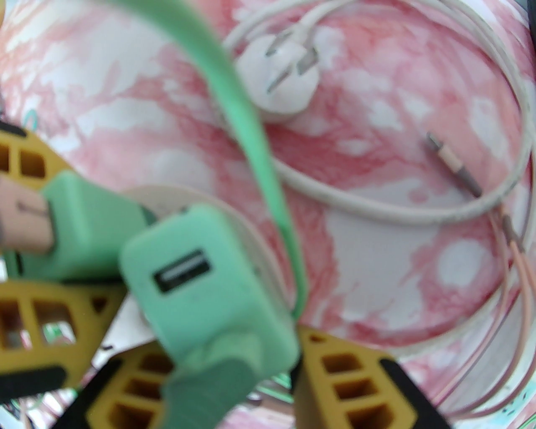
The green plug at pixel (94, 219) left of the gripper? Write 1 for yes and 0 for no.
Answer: 1
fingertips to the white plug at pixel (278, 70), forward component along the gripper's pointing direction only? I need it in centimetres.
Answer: 5.6
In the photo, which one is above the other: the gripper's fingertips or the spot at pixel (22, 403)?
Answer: the gripper's fingertips
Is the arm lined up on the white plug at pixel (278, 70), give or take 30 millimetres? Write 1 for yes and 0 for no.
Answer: 0
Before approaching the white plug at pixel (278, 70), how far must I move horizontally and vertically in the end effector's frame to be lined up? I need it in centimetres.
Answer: right 0.9, then up 8.5
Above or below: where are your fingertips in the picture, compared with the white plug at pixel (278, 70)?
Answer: below
